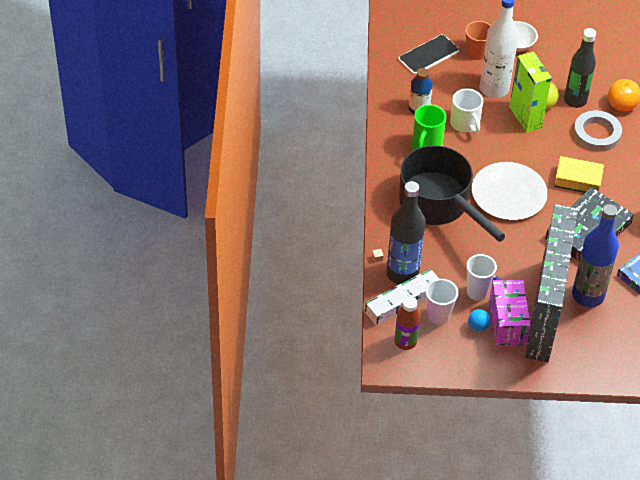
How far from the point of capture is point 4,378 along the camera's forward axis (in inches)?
177.73

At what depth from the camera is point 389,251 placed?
3.659m

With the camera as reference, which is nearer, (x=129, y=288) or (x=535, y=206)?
(x=535, y=206)

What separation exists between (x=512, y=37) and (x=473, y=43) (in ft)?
0.634

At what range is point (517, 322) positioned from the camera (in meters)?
3.559

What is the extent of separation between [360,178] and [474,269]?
54.23 inches

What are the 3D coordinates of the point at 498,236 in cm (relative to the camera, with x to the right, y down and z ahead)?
(40.2, -0.8, 365.2)

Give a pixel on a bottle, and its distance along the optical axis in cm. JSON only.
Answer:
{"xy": [407, 324], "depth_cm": 352.5}

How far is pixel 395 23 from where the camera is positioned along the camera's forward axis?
4.251 metres

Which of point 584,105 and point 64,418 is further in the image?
point 64,418

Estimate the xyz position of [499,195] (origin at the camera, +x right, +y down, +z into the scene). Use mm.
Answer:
(430, -106, 3884)

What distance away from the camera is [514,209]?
385.8cm

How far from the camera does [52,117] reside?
5136 mm

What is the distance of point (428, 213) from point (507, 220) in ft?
0.644

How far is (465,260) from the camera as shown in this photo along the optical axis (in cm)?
376.3

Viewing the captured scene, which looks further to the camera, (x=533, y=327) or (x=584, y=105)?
(x=584, y=105)

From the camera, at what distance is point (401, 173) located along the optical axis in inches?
149.56

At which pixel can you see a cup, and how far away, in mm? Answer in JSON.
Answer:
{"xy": [440, 300], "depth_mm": 3658}

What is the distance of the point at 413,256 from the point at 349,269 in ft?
3.802
